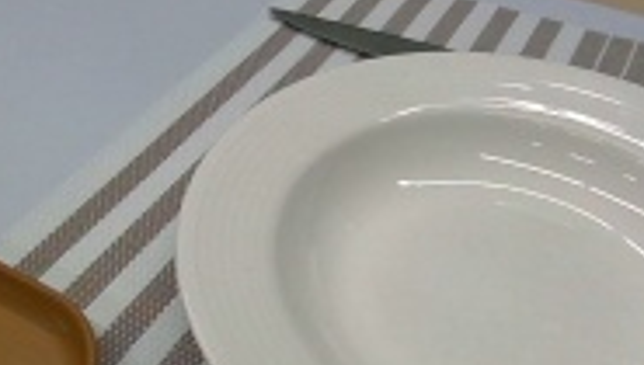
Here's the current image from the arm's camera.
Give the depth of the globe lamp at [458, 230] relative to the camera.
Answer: Not visible.
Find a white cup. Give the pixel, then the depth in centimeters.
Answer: Not in this picture.
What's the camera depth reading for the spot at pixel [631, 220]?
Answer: Approximately 27.4 cm.
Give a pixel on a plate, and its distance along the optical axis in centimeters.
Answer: [551, 297], 25.4 cm
